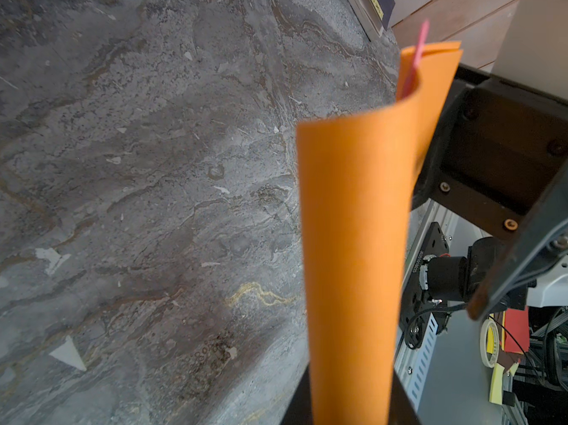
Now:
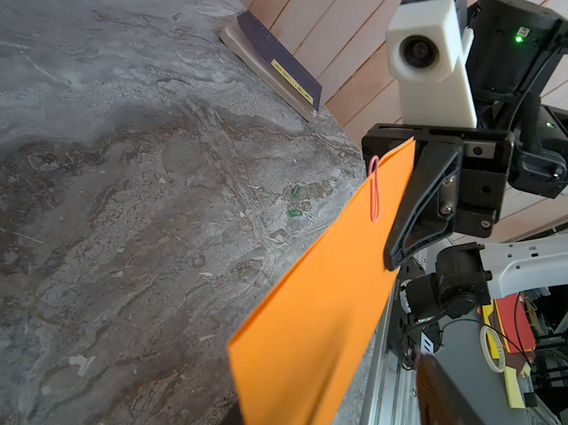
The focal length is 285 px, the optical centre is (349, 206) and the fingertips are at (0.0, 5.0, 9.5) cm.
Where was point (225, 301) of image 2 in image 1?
[239, 228]
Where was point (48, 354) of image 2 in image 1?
[8, 237]
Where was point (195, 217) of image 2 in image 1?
[220, 115]
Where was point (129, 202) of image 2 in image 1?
[142, 70]
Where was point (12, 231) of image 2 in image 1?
out of view
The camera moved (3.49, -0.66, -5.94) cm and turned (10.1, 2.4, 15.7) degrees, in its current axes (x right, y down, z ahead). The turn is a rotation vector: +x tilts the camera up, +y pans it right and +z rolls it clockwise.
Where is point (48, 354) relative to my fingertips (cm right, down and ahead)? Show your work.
In image 1: (8, 237)
Lens distortion: small
With the camera's turn undone = (8, 237) rotated by (-10.1, -2.4, -15.7) degrees = (-17, 398)
Parallax in x = -17 - 48 = -65 px
Pixels from centre = -17 - 349 = -366 px
Depth = (focal length · move right - pixels from centre · move ahead) / parallax = (285 · 3.49 - (-366) · (-5.94)) / (-65) = (994.65 - 2174.04) / (-65) = -1179.39 / (-65) = 18.1 cm
Right of the camera ≈ -19.2 cm
Down from the camera ≈ 8.9 cm
Offset = (right, down, depth) - fingertips = (-19.2, 8.9, 18.1) - (0.0, 5.0, 9.5) = (-19.2, 3.9, 8.6) cm
Between the fingers? no
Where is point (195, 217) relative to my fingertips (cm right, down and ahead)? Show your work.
In image 1: (220, 115)
Lens distortion: small, but non-square pixels can throw off triangulation
Depth ≈ 29.0 cm
Right of the camera = (x - centre x) · depth / focal length = (195 - 349) · 29.0 / 285 = -15.7 cm
Down from the camera = (y - centre y) · depth / focal length = (217 - 206) · 29.0 / 285 = 1.1 cm
Offset = (right, down, depth) - fingertips = (-15.7, 1.1, 29.0) - (0.0, 5.0, 9.5) = (-15.7, -3.9, 19.5) cm
Between the fingers? no
